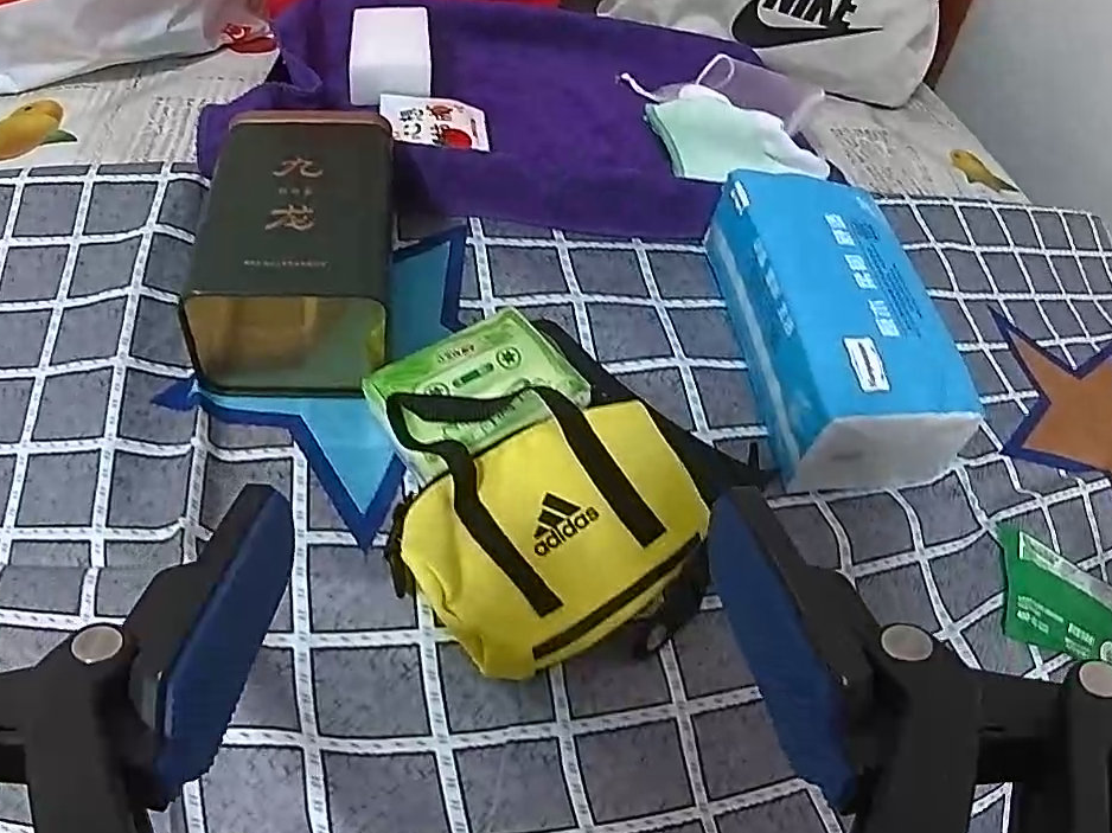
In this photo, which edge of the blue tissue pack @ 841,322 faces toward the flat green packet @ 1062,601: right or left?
right
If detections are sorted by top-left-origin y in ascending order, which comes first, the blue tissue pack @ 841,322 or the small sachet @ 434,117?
the small sachet
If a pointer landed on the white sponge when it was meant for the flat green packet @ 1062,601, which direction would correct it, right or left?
right
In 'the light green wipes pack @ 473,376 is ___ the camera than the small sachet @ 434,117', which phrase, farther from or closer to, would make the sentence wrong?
farther from
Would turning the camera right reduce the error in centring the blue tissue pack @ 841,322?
yes
